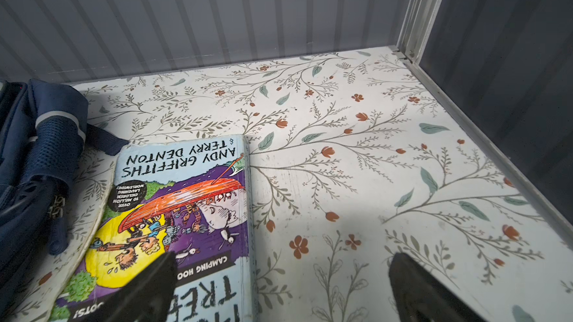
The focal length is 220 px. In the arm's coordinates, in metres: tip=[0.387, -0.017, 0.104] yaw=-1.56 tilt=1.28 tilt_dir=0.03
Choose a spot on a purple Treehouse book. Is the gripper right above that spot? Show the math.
Purple Treehouse book: at (186, 220)
Where the gripper would land: (291, 314)
Gap right in the picture ≈ -0.085 m
Gap up in the picture ≈ 0.058 m
Picture right, in the arm's axes = (cos(yaw), sin(yaw)) = (cos(-1.56), sin(-1.56)) = (0.011, -1.000)
Picture up, in the arm's axes = (-sin(yaw), cos(yaw)) = (1.000, 0.011)
Move = gap right × picture right + gap up × picture up = -0.085 × (0.011, -1.000) + 0.058 × (1.000, 0.011) = (0.057, 0.086) m
New position = tip + move = (0.387, -0.017) + (0.057, 0.086) = (0.444, 0.069) m
Length of the move = √(0.057² + 0.086²) = 0.103 m
Lined up (within 0.02 m)? 0.103 ≥ 0.02, so no
